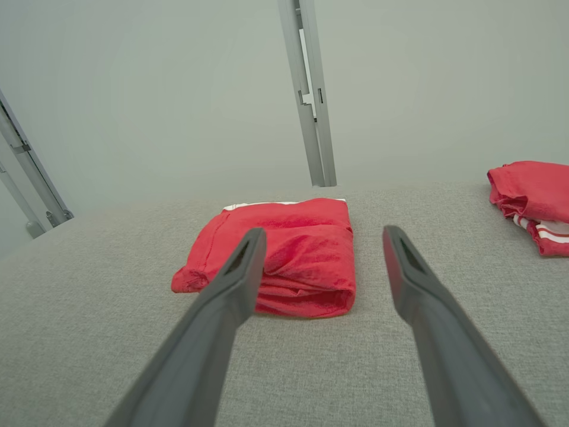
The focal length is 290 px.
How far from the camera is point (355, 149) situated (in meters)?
0.768

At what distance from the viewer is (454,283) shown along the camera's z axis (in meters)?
0.247

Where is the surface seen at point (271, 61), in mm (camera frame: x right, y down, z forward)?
(-32, -382, 738)

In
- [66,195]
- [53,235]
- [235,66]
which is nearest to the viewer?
[53,235]

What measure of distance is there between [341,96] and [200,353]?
0.743 metres

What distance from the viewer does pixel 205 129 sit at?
2.898 ft

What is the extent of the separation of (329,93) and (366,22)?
6.70 inches

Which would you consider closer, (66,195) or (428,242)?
(428,242)

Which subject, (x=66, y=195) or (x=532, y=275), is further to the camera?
(x=66, y=195)

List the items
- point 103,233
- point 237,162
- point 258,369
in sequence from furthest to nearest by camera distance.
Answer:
point 237,162 → point 103,233 → point 258,369

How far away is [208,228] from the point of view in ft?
1.043

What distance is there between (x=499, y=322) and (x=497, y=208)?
18.6cm

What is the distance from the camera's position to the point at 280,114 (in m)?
0.795

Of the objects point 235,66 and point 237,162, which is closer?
point 235,66

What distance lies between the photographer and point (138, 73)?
0.860 meters

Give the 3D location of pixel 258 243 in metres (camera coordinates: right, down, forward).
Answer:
(-0.008, 0.010, 0.101)

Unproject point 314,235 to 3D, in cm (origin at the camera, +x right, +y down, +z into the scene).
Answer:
(2.8, 2.0, 26.4)

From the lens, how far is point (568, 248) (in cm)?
24.0

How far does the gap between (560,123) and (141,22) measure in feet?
3.506

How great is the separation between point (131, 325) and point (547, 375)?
0.346 meters

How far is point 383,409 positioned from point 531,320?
13.3cm

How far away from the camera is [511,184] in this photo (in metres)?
0.331

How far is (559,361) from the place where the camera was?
0.172m
